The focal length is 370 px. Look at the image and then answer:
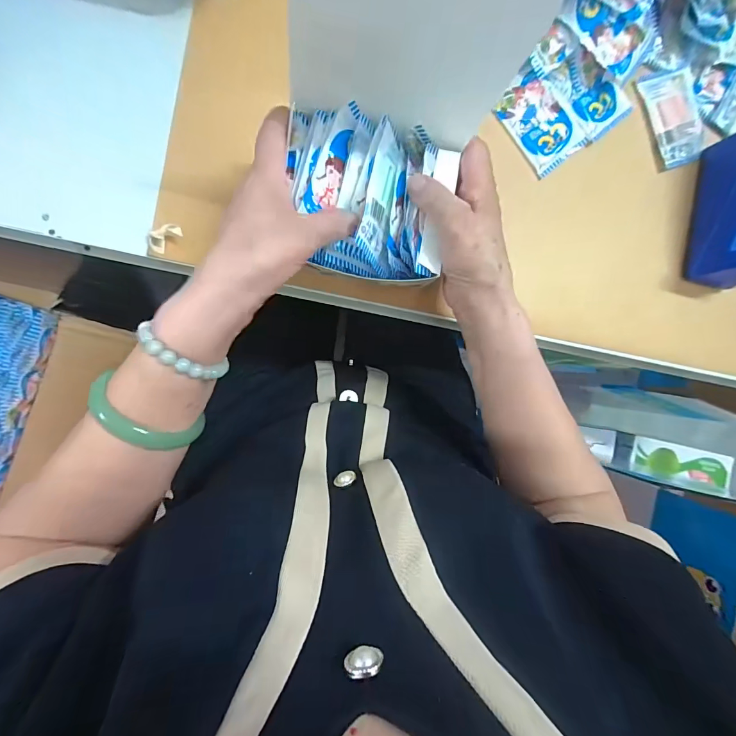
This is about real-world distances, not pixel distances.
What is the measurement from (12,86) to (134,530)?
0.393 m

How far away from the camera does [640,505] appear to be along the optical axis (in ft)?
1.606

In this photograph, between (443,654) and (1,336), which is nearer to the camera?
(443,654)

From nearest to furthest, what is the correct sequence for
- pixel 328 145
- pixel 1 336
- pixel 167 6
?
pixel 328 145 → pixel 167 6 → pixel 1 336

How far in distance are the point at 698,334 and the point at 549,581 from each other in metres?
0.484

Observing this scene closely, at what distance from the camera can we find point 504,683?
0.159m

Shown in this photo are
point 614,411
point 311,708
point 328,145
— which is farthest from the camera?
point 614,411

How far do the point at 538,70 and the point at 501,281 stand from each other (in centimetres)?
25.8

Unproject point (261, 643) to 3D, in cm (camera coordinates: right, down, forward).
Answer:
(-5.0, 13.0, 17.5)

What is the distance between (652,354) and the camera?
560mm

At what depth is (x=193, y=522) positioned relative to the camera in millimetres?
236

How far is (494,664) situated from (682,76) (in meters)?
0.587

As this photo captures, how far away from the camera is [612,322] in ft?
1.988

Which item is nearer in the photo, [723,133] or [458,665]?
[458,665]

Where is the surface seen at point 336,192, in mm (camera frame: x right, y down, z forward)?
(-23, -132, 280)

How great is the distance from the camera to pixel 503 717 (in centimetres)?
14.7

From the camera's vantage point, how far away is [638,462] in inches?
34.99

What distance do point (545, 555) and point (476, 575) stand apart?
0.055 m

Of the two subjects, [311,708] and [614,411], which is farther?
[614,411]

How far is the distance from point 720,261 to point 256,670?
52.3 cm

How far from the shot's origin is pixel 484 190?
283 millimetres

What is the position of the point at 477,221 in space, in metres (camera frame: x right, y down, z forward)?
(0.081, -0.108, 0.275)

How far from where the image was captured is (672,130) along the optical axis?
405 mm
